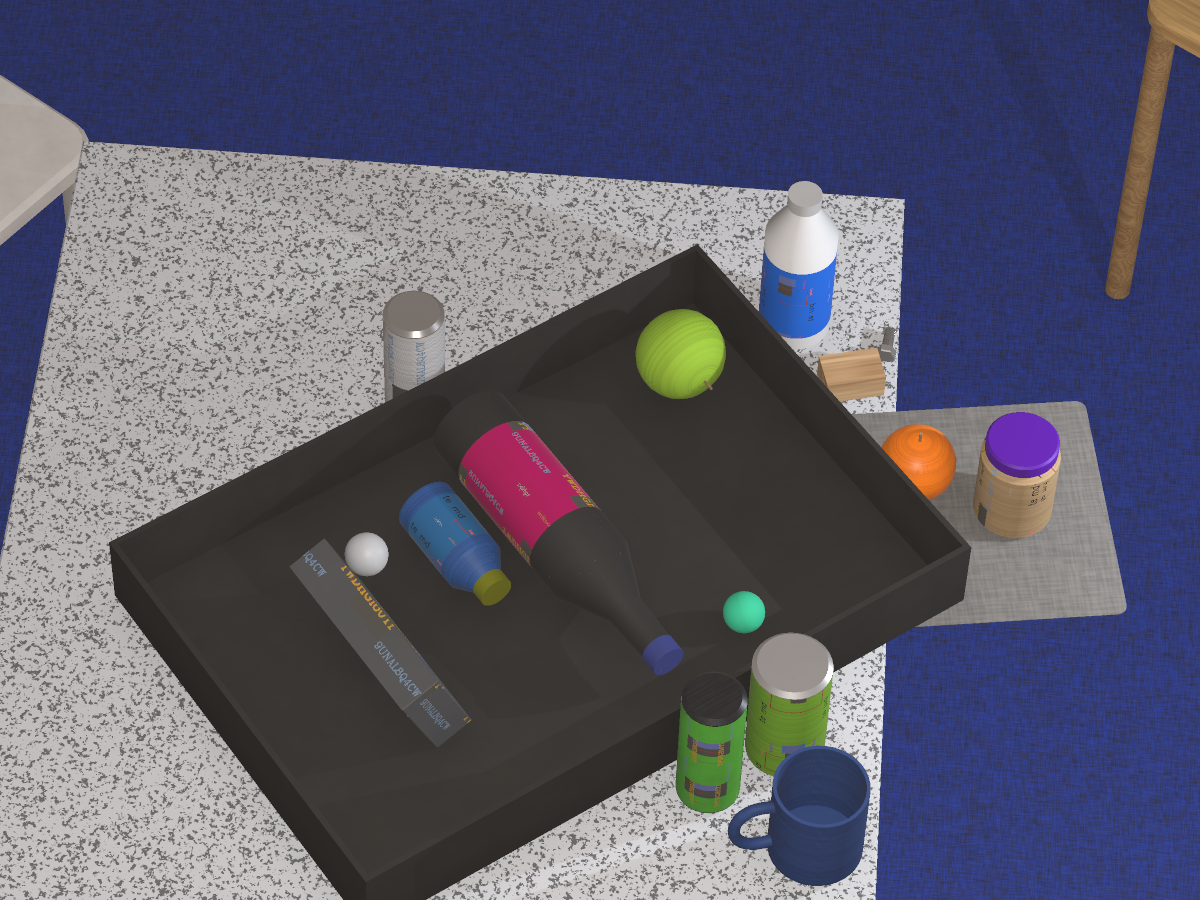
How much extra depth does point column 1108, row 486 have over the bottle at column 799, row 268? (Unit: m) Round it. 1.0 m.
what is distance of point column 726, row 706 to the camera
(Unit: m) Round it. 3.5 m.
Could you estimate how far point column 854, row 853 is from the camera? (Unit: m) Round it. 3.5 m.
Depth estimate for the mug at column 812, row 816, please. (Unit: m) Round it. 3.6 m.
